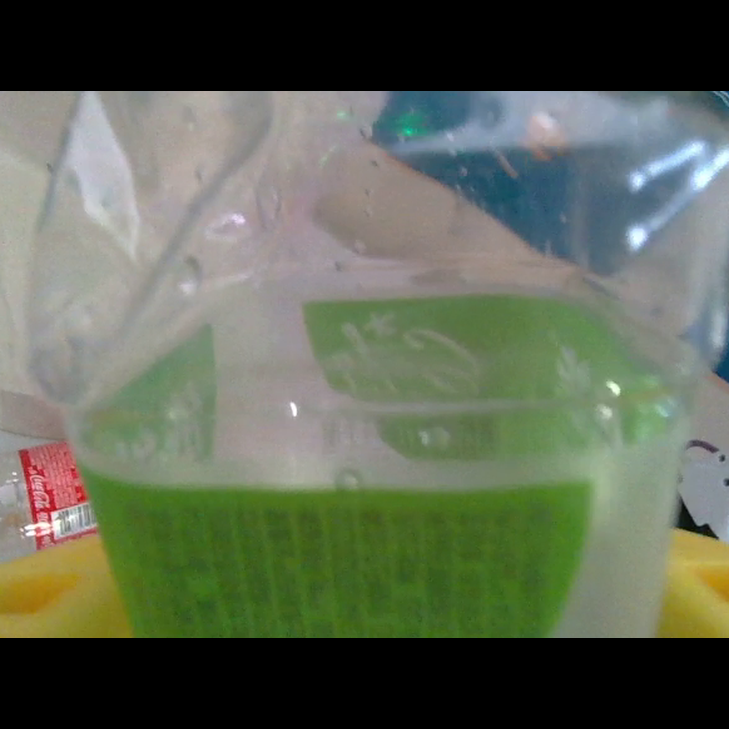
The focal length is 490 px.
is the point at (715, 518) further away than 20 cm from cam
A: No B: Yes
B

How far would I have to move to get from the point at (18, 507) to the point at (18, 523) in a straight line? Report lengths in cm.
0.9 cm

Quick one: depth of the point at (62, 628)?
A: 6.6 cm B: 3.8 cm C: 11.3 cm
A

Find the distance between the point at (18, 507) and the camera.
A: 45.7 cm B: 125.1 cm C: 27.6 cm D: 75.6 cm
C

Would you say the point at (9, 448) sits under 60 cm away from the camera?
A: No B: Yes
B

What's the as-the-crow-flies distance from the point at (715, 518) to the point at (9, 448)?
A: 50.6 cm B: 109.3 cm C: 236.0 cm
A

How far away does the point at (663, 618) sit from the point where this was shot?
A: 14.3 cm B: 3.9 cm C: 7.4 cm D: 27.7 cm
C

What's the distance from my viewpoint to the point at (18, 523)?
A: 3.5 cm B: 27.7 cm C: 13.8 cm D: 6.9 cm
B

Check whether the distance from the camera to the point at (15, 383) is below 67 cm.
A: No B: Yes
B

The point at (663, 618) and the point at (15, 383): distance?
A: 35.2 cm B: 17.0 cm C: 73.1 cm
A

